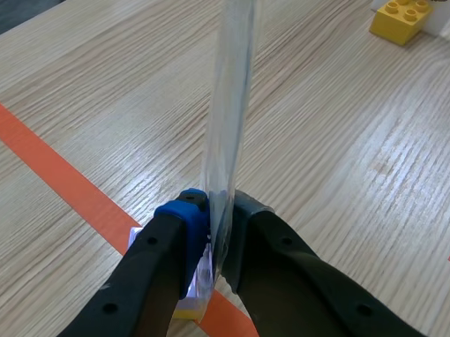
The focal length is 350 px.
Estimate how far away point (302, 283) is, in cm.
8.5
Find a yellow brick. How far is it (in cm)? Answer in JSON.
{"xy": [403, 16], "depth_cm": 27.9}
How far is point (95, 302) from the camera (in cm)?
7.8
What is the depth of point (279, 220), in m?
0.112
